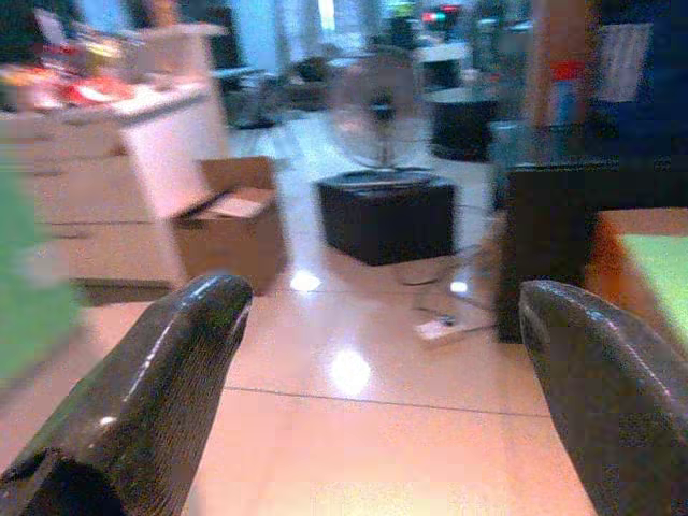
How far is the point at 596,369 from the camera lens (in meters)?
0.074

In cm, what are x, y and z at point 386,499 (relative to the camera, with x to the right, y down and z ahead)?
(7.4, 46.5, 83.5)

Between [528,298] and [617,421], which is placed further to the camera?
[528,298]

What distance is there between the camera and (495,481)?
0.842 metres

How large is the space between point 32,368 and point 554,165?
0.926m

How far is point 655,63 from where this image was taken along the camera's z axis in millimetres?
938

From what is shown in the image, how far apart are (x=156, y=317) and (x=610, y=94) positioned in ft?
4.015

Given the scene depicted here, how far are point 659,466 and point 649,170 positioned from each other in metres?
0.996

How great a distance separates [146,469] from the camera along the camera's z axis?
61mm

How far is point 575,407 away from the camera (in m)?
0.080

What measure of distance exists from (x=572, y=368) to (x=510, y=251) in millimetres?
981

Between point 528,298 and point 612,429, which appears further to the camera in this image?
point 528,298

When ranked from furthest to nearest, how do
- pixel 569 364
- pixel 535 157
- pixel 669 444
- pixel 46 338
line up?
pixel 535 157
pixel 46 338
pixel 569 364
pixel 669 444

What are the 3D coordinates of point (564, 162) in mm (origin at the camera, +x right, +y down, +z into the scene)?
(451, -195, 906)

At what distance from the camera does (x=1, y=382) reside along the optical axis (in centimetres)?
37.8

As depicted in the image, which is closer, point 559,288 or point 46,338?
point 559,288

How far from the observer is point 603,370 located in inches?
2.83

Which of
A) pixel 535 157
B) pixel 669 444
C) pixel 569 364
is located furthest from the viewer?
pixel 535 157

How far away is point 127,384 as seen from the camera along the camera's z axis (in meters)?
0.061

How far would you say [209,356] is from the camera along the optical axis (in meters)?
0.078

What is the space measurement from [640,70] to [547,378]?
1148mm

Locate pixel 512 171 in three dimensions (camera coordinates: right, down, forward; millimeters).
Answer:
(341, -178, 908)
